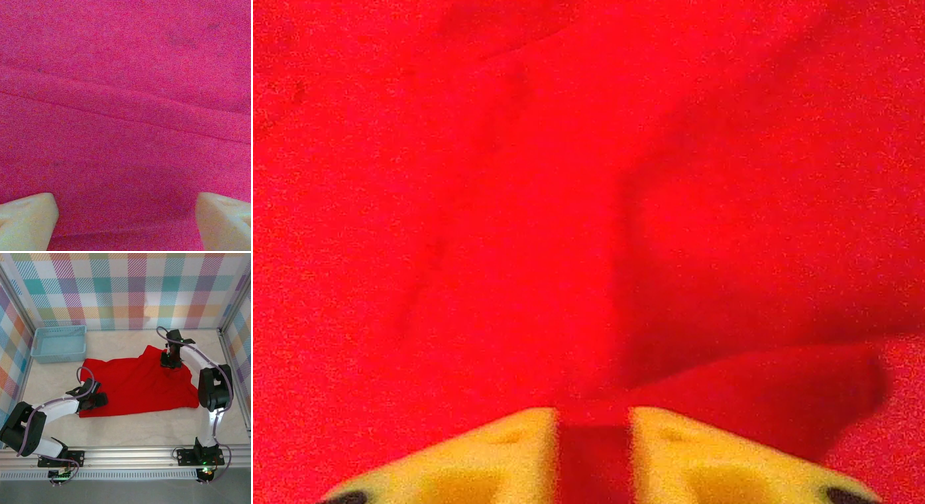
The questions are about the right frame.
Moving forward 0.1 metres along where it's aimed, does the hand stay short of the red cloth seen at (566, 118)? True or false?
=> False.
